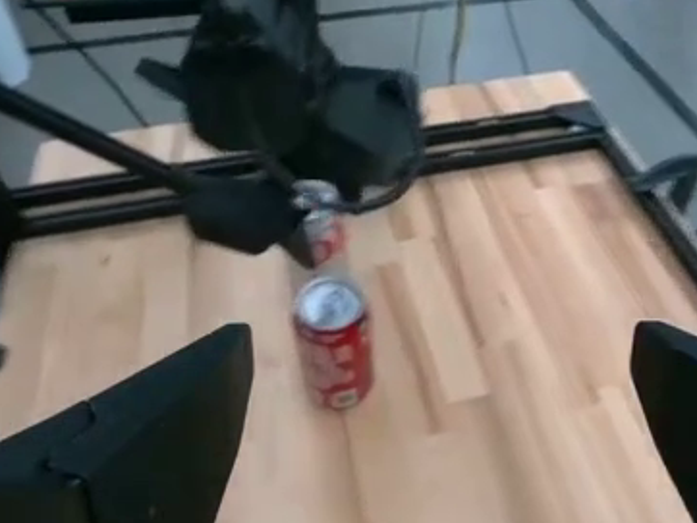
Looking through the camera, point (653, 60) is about 249.7 cm away.
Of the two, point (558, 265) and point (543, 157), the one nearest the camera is point (558, 265).
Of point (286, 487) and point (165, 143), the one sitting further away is point (165, 143).
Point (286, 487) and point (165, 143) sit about 50.5 cm from each other.
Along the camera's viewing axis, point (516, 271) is 67.2 cm out.
